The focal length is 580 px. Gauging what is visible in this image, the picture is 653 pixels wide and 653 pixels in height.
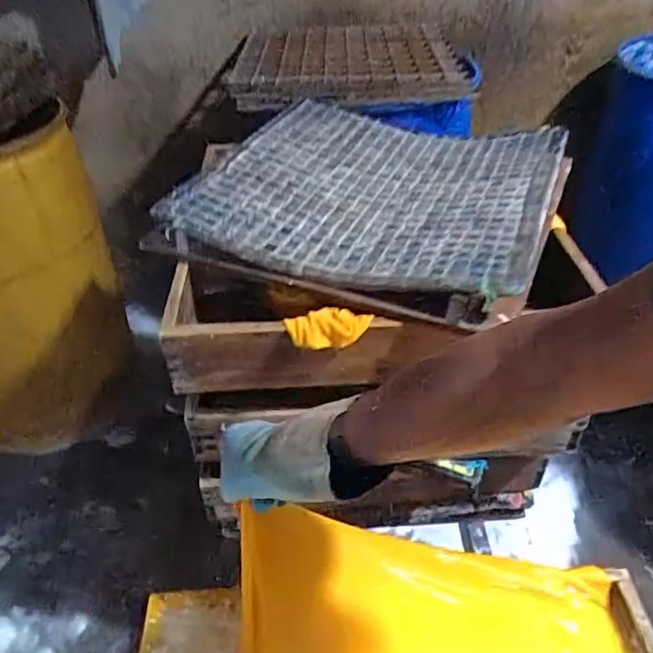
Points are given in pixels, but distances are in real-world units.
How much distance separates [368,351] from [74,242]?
108.5 centimetres

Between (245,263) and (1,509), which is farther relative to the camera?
(1,509)

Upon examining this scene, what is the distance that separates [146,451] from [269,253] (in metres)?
1.139

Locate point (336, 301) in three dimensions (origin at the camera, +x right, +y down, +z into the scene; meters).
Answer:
(0.012, -0.031, 0.708)

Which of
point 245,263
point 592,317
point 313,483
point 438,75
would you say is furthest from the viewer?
point 438,75

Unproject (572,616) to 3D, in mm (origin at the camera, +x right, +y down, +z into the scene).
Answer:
(273, 322, 642)

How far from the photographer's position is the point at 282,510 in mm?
646

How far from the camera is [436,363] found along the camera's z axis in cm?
46.6

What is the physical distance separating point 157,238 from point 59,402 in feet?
3.247

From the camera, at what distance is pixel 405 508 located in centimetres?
96.0

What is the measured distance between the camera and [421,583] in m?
0.653

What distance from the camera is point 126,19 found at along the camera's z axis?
134.8 centimetres

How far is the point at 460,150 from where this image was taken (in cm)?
98.2

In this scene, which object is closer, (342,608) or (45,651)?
(342,608)

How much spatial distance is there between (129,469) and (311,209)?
114.0 cm

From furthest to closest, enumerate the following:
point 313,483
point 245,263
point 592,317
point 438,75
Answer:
point 438,75 → point 245,263 → point 313,483 → point 592,317

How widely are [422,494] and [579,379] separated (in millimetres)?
603

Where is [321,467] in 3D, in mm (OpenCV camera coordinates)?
(-4, 121, 498)

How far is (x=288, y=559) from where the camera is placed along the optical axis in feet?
2.044

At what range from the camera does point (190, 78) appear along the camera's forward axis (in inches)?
58.38

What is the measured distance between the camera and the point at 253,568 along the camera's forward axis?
60.5cm

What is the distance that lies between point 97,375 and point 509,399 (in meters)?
1.369

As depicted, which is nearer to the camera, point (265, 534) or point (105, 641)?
point (265, 534)
